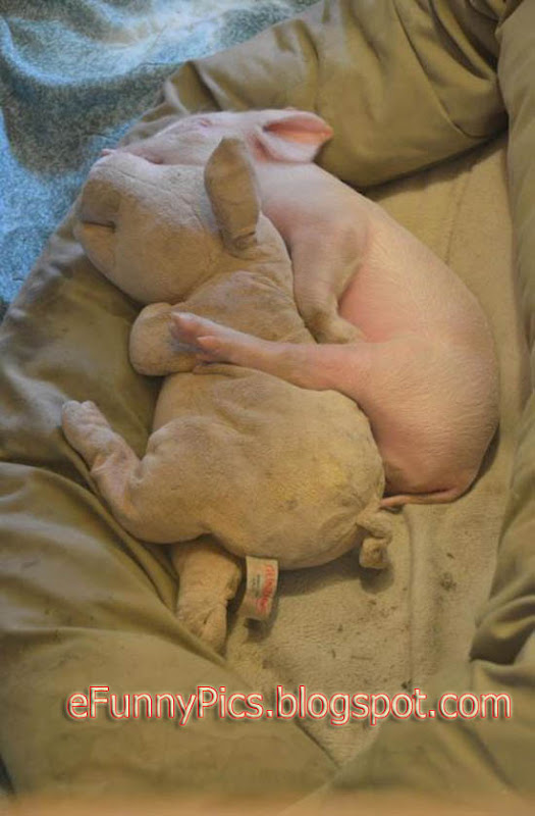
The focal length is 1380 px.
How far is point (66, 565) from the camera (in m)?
0.830
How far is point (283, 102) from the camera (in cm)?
106.4
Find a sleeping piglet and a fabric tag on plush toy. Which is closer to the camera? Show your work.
Sleeping piglet: pixel (358, 308), depth ≈ 93.7 cm
Fabric tag on plush toy: pixel (259, 588), depth ≈ 82.3 cm
Compare the depths: 82.3 < 93.7
Answer: fabric tag on plush toy
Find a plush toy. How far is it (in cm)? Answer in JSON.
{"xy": [221, 412], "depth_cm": 85.7}
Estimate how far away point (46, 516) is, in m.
0.857
